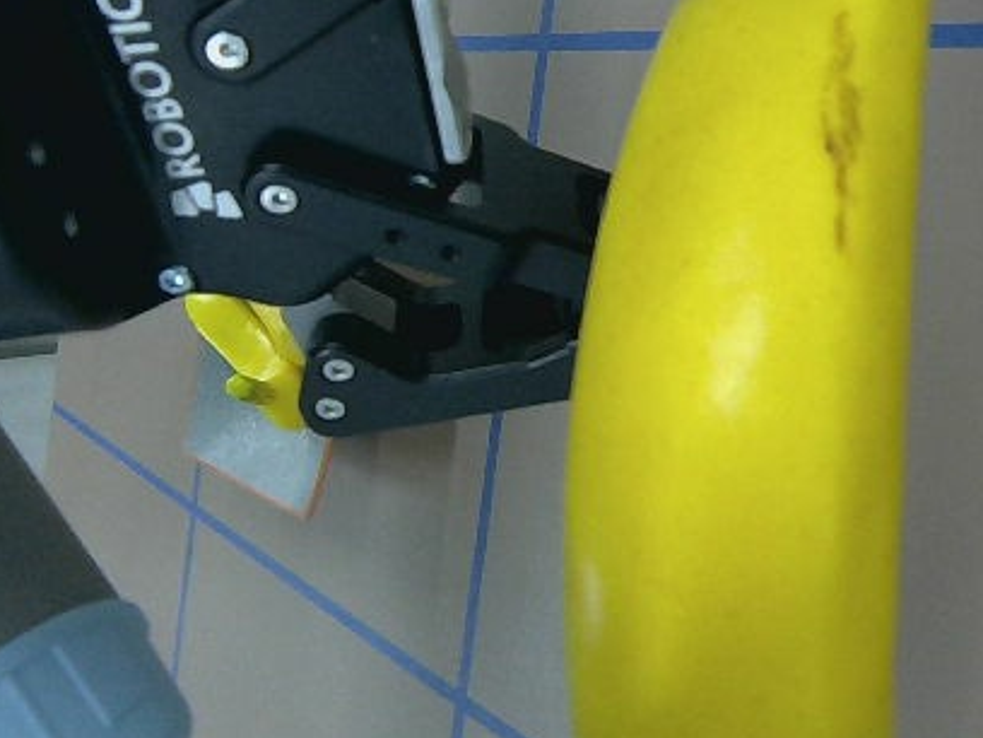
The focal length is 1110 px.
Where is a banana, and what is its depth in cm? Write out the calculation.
Pixel: (733, 476)
Opposite edges: (587, 317), (907, 332)
Apparent size = sqrt((907 - 587)^2 + (332 - 317)^2) = 320 px
True size: about 3.8 cm
Distance = focal length * true size / apparent size = 1110 * 3.8 / 320 = 13.2 cm
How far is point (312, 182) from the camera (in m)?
0.18
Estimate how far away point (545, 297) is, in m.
0.22
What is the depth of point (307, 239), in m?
0.20
